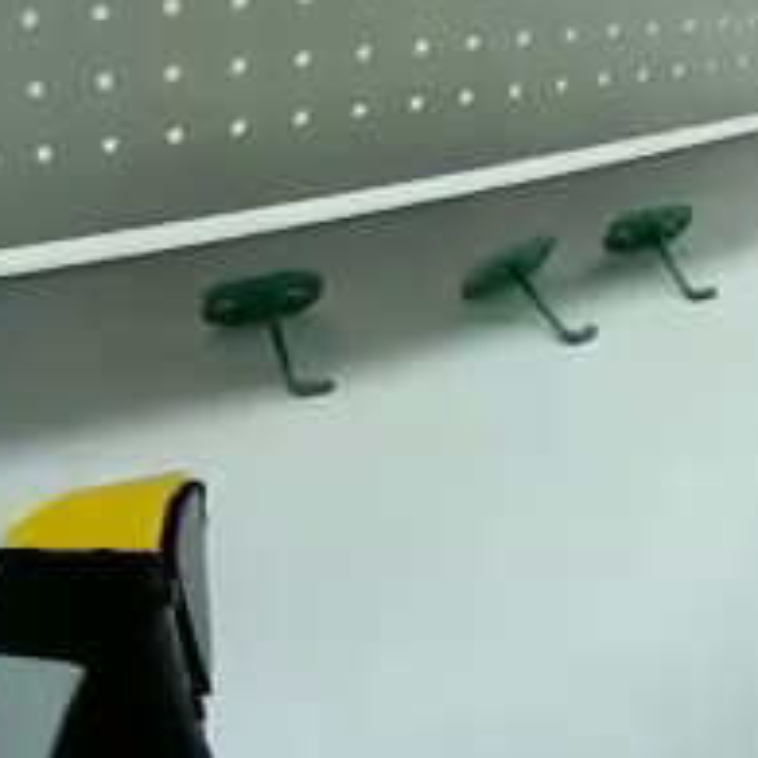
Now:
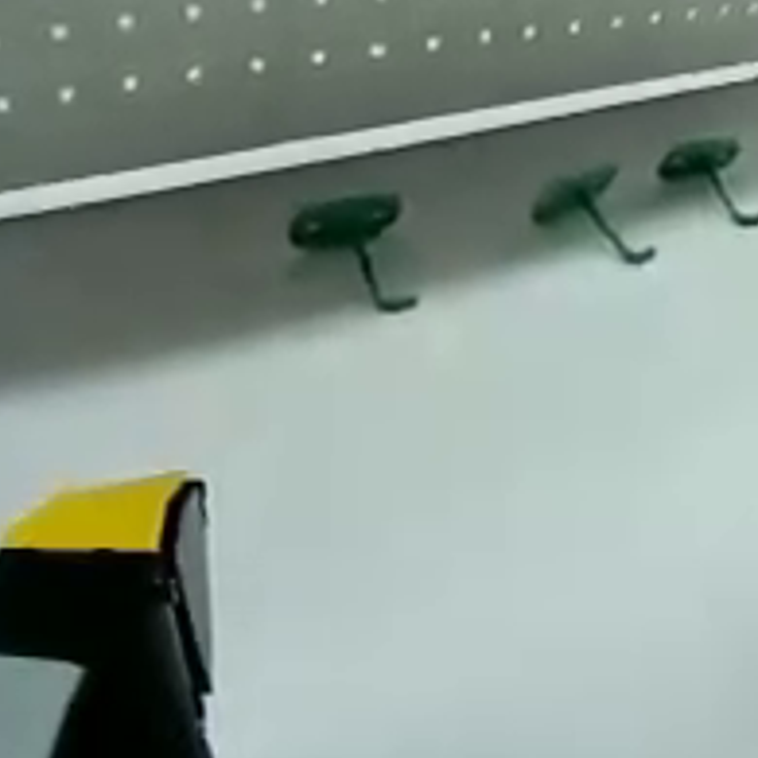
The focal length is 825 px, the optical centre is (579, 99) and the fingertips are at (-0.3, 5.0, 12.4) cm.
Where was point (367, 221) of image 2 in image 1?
[284, 299]
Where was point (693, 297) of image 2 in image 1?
[645, 369]
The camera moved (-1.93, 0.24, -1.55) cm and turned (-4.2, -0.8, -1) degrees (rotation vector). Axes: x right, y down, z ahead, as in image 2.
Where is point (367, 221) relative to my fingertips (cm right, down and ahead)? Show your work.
Same point in image 1: (284, 299)
Lens distortion: too large to triangulate
Depth ≈ 29.9 cm
Right of the camera ≈ -7.9 cm
Down from the camera ≈ 4.6 cm
Offset = (right, down, depth) - fingertips = (-7.9, 4.6, 29.9) - (-0.3, 5.0, 12.4) = (-7.6, -0.4, 17.5) cm
Between the fingers? no
